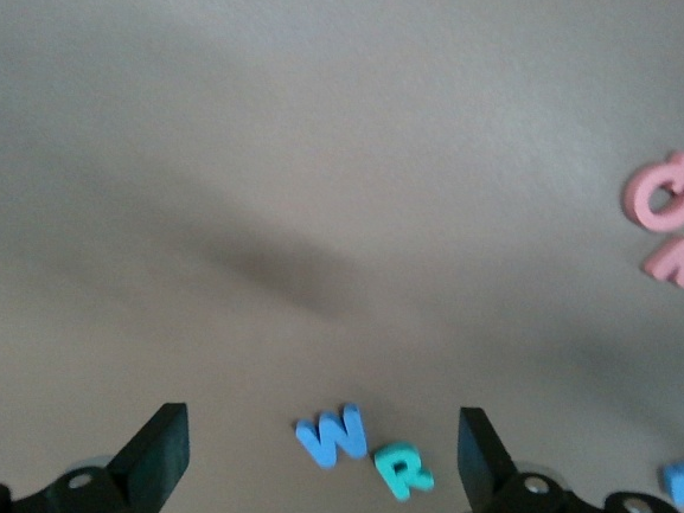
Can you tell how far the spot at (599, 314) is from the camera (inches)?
9.5 in

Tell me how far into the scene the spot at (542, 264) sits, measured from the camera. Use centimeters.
23.5 cm

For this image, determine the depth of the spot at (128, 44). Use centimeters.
20.6 cm

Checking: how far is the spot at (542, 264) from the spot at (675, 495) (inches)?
6.8 in

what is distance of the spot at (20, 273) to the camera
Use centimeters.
24.0 cm

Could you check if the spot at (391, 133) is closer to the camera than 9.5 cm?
Nope

